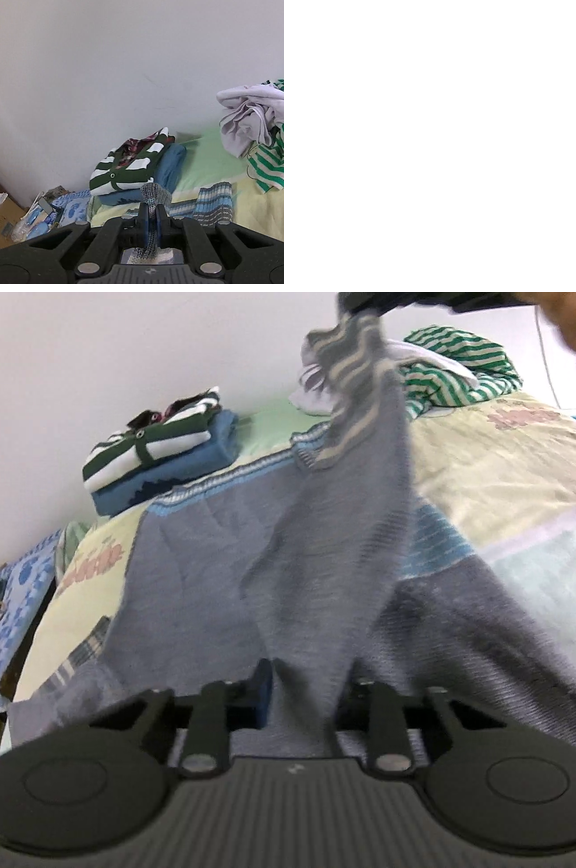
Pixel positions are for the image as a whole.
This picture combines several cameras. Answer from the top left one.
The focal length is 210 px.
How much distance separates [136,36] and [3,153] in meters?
1.27

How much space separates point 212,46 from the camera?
428 millimetres

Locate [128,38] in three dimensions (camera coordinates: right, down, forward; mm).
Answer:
(-36, -272, 498)

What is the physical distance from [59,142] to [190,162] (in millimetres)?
620

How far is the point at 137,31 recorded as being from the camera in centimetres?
47.8

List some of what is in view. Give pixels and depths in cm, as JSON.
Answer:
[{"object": "striped sleeve cuff", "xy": [153, 195], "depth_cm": 14.3}]

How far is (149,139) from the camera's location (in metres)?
0.52

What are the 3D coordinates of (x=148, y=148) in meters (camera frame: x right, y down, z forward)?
(0.014, 0.016, 0.488)

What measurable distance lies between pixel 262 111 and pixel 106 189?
392mm

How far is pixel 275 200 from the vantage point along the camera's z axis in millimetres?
253

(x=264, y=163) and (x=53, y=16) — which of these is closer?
(x=264, y=163)

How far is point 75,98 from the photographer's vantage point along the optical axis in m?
0.69

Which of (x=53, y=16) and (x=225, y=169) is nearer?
(x=225, y=169)

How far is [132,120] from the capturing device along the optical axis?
652 mm

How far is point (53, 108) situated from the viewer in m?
0.77

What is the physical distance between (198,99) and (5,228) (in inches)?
53.50

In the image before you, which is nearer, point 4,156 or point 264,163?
point 264,163

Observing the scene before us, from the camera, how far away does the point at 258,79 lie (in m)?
0.42
